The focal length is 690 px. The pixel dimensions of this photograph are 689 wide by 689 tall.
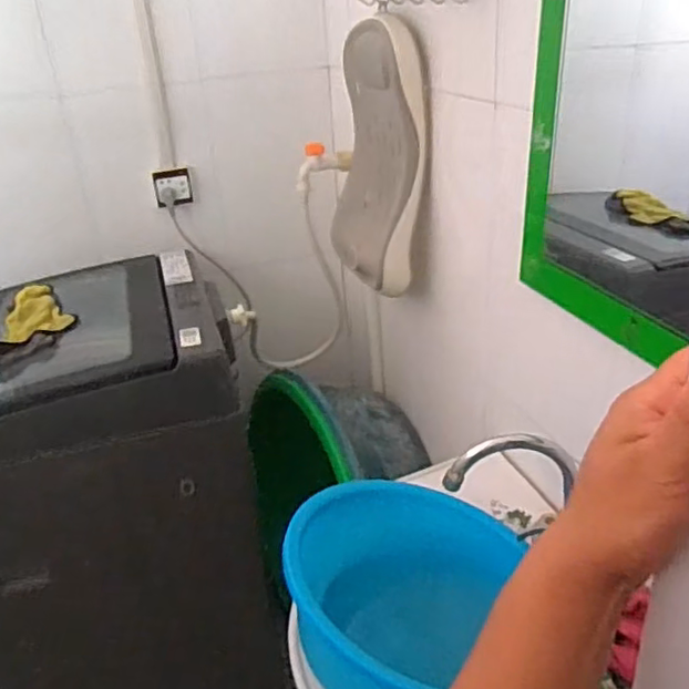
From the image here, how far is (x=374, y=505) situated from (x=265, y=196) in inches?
35.96

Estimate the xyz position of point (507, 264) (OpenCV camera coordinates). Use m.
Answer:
(0.245, -0.120, 1.039)

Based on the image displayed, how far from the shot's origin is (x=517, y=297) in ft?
3.39

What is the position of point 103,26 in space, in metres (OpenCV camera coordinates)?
(-0.502, -0.664, 1.450)

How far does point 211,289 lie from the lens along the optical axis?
1382mm

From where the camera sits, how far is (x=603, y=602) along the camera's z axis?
0.31 meters

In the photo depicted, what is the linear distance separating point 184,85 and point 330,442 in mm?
809

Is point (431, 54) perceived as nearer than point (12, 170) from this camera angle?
Yes

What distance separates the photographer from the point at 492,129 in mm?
975

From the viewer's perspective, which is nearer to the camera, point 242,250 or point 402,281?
point 402,281

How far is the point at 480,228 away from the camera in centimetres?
109.2

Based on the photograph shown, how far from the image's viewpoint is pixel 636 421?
30.7cm

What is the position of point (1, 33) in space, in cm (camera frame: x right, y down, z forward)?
(-67.5, -61.2, 136.9)

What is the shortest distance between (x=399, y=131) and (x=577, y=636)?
38.97 inches

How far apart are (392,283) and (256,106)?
60.2cm

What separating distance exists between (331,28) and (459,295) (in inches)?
27.46

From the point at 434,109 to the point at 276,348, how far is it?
79.9cm

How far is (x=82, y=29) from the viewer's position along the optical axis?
1435mm

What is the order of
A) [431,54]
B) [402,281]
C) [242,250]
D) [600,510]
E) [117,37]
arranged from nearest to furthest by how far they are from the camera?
[600,510], [431,54], [402,281], [117,37], [242,250]

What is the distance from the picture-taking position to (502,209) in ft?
3.26

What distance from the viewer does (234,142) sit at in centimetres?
156.3

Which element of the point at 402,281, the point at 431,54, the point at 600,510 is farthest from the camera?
the point at 402,281

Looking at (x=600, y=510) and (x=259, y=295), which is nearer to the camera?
(x=600, y=510)
